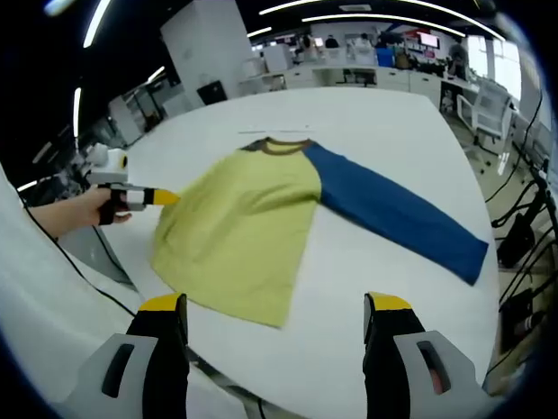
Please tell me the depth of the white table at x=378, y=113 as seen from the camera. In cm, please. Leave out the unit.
52.6
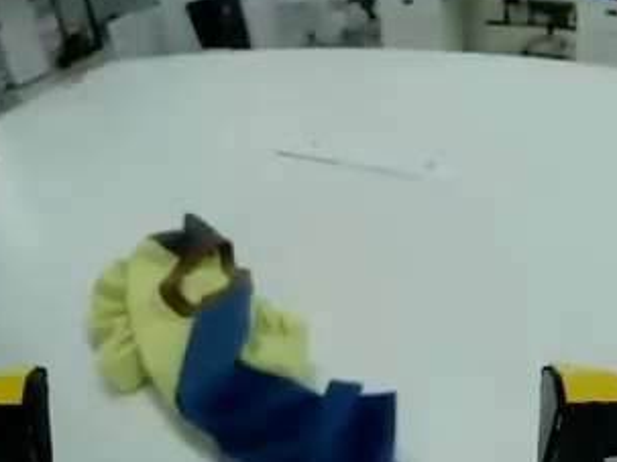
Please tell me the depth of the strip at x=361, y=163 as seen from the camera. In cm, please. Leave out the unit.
62.2
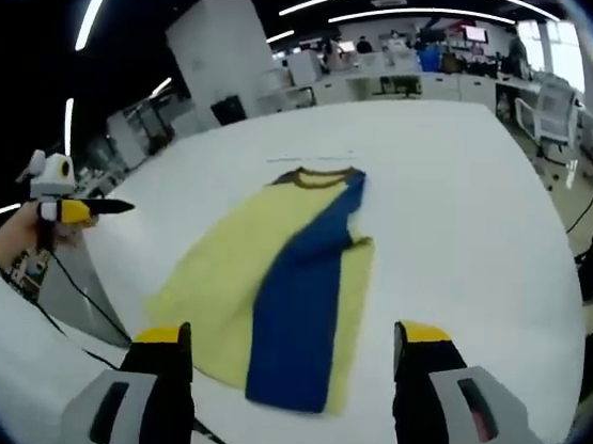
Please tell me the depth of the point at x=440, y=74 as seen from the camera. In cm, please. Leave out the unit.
143.2
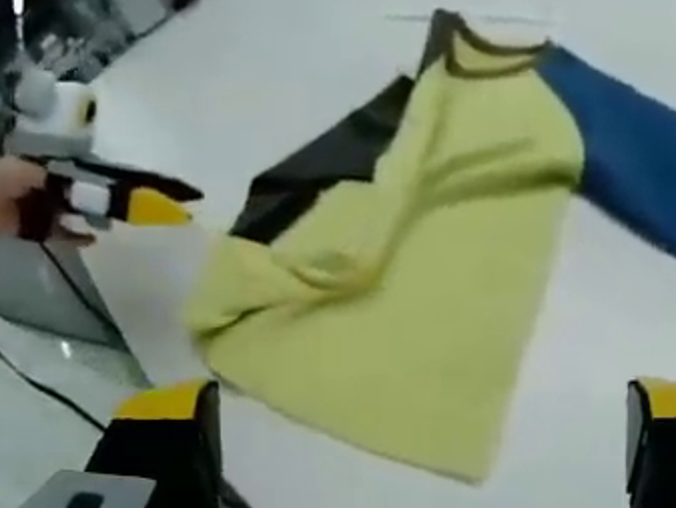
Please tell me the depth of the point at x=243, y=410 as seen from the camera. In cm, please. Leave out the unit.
27.8
